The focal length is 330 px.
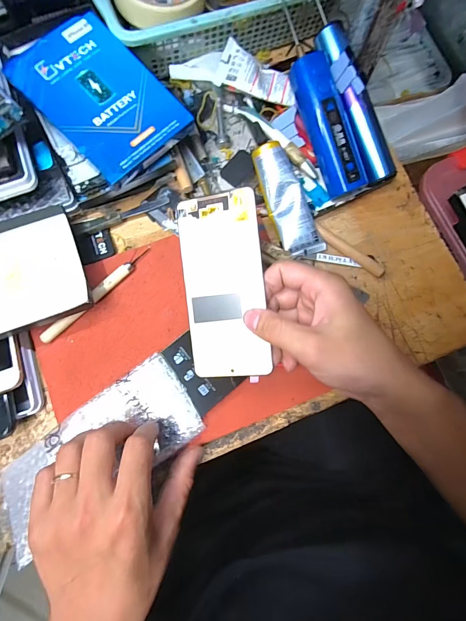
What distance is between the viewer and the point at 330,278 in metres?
0.253

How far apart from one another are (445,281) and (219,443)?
0.281 m

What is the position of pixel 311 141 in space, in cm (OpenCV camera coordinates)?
(8.1, -17.4, 34.3)

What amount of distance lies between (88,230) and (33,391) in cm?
16.3

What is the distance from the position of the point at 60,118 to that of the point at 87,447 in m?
0.277

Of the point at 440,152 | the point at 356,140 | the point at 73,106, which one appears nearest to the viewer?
the point at 73,106

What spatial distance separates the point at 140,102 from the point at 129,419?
0.286 metres

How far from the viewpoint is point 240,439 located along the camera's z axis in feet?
1.028

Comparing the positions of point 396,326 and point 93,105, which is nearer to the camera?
point 93,105

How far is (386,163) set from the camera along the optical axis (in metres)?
0.337

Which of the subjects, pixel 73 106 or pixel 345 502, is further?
pixel 345 502

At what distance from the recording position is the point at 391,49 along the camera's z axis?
49.7 cm

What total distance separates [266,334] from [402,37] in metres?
0.547

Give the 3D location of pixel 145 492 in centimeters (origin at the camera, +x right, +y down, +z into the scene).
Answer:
(-6.1, 12.6, 23.0)

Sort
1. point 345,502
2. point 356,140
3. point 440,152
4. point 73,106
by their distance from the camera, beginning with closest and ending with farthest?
point 73,106 → point 356,140 → point 345,502 → point 440,152

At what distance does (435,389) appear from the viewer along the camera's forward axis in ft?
0.793

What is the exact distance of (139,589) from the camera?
22.5 cm

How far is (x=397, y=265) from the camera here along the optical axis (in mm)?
347

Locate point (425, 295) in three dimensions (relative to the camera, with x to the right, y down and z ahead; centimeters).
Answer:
(19.8, -1.5, 34.3)

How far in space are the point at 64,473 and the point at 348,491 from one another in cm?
32.3

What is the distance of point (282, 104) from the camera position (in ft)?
1.161

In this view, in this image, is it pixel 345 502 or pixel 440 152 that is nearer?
pixel 345 502

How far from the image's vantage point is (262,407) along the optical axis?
0.318m
